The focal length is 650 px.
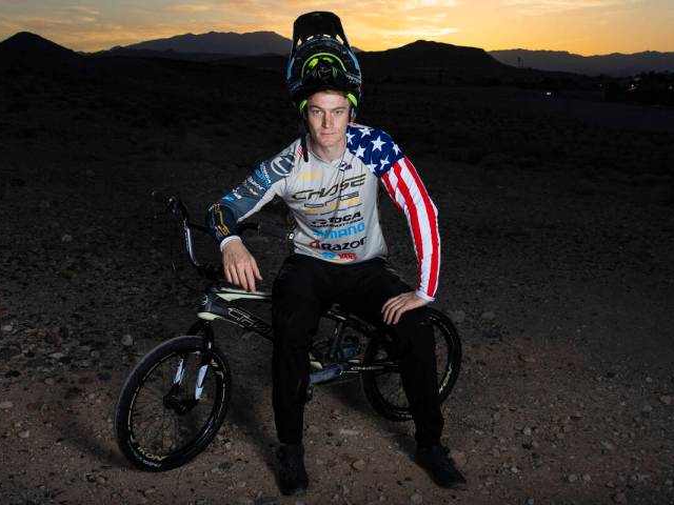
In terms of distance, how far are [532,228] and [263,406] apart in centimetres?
616

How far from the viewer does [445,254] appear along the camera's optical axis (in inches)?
316

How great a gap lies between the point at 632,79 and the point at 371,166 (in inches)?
3022

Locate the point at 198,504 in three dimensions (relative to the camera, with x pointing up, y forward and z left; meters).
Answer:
(-1.37, 3.51, 0.75)

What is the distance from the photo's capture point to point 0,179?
9722 mm

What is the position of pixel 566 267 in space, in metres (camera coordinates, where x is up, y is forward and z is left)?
(-0.18, 7.59, -2.66)

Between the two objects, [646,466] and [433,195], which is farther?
[433,195]

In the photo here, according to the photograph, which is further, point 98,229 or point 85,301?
point 98,229

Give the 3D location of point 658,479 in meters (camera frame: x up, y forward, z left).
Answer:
(-1.34, 3.87, -1.90)

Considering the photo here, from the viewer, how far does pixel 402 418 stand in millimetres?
4367

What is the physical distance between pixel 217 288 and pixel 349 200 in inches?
36.3

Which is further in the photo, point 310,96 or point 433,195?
point 433,195

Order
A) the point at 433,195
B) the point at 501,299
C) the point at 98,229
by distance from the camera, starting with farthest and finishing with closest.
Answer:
the point at 433,195 → the point at 98,229 → the point at 501,299

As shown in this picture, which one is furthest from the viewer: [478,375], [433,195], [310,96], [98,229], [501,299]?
[433,195]

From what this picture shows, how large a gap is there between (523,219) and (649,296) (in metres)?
3.49

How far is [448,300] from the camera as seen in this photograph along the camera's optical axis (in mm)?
6449

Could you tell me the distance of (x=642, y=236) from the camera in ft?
30.2

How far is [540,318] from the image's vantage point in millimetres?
6072

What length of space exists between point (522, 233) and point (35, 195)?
698 cm

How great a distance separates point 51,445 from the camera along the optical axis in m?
3.90

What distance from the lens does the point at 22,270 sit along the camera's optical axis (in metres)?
6.45

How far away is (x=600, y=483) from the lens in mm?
3819

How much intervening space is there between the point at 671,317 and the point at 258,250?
436 cm
